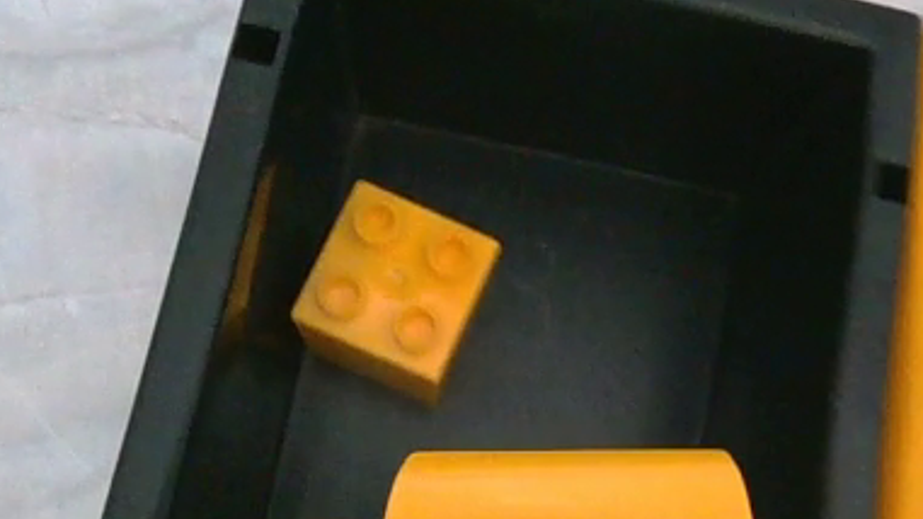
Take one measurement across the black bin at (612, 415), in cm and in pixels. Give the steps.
True size: about 11.7 cm
Endpoints: (162, 307), (878, 479)
Size in pixels = sqrt((878 - 162)^2 + (479 - 307)^2) = 736 px
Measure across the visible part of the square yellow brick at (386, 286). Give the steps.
True size: about 3.2 cm
Endpoints: (318, 256), (467, 323)
Size in pixels = sqrt((467 - 318)^2 + (323 - 256)^2) = 163 px
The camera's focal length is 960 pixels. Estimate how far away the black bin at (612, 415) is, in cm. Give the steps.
Depth = focal length * true size / size in pixels = 960 * 11.7 / 736 = 15.3 cm
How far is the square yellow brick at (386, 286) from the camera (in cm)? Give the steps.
Depth = focal length * true size / size in pixels = 960 * 3.2 / 163 = 18.8 cm
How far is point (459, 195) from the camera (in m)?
0.234
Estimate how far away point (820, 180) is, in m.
0.189
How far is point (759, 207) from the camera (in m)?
0.225
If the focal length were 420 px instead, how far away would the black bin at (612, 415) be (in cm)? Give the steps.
Depth = focal length * true size / size in pixels = 420 * 11.7 / 736 = 6.7 cm
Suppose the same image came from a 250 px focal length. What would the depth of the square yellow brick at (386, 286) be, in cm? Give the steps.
Depth = focal length * true size / size in pixels = 250 * 3.2 / 163 = 4.9 cm
